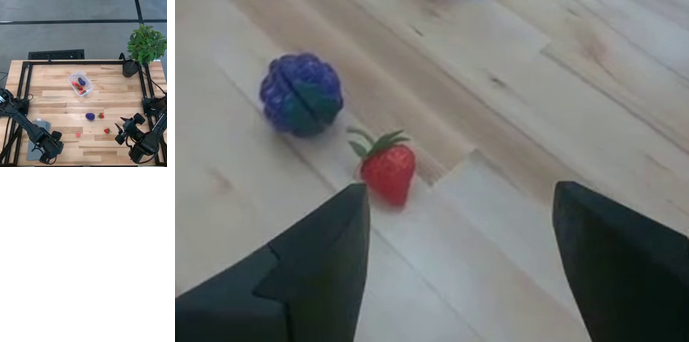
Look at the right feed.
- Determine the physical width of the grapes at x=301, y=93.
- roughly 0.047 m
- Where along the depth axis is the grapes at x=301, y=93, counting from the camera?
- The grapes at x=301, y=93 sits about 0.274 m away.
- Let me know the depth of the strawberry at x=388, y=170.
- It's about 0.269 m away.
